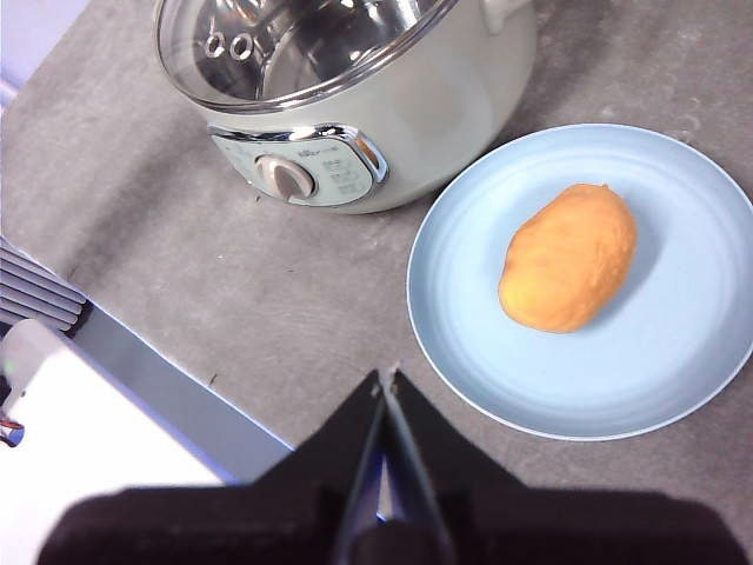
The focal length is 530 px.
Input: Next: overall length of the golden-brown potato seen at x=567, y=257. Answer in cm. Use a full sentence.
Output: The length of the golden-brown potato seen at x=567, y=257 is about 8.9 centimeters.
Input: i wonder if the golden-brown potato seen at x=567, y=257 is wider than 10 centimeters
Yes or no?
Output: No
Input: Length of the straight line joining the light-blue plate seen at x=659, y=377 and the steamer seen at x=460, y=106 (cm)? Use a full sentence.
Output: The actual distance between the light-blue plate seen at x=659, y=377 and the steamer seen at x=460, y=106 is close to 19.3 centimeters.
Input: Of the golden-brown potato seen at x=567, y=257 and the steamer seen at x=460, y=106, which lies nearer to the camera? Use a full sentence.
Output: The nearer to the camera, of the golden-brown potato seen at x=567, y=257 and the steamer seen at x=460, y=106, is the golden-brown potato.
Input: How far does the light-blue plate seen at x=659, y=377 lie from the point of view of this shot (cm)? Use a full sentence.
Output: The distance from the camera to the light-blue plate seen at x=659, y=377 is 29.1 centimeters.
